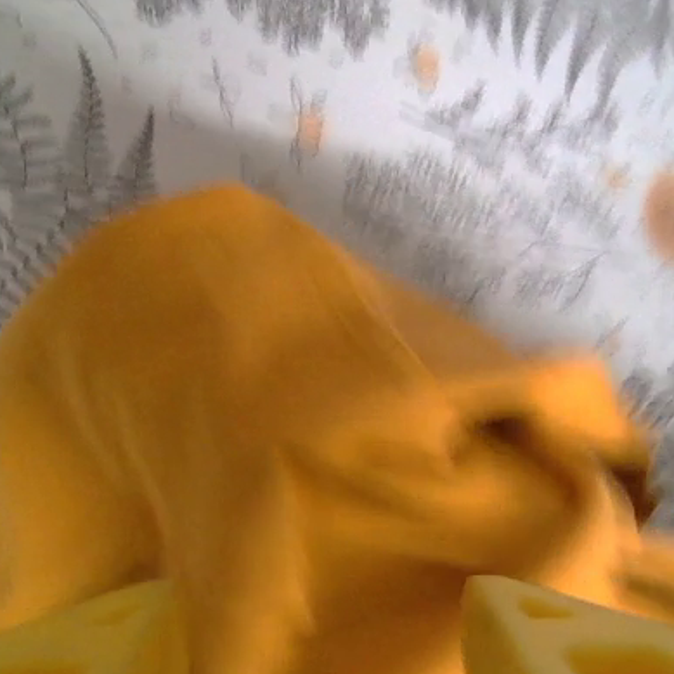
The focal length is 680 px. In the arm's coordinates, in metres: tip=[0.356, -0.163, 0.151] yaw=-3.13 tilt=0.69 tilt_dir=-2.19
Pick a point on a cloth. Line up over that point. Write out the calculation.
Cloth: pixel (158, 408)
Going straight down, the gripper lands at: (175, 526)
Gap right in the image ≈ -0.003 m
Gap up in the image ≈ 0.030 m
Image right, in the arm's axes = (cos(yaw), sin(yaw)) = (cos(-3.13), sin(-3.13)) = (-1.000, -0.012)
Image up, in the arm's axes = (-sin(yaw), cos(yaw)) = (0.012, -1.000)
Move = gap right × image right + gap up × image up = -0.003 × (-1.000, -0.012) + 0.030 × (0.012, -1.000) = (0.003, -0.030) m
New position = tip + move = (0.356, -0.163) + (0.003, -0.030) = (0.359, -0.193) m
Length of the move = √(0.003² + (-0.030)²) = 0.030 m
Already lined up (within 0.02 m)? 0.030 ≥ 0.02, so no
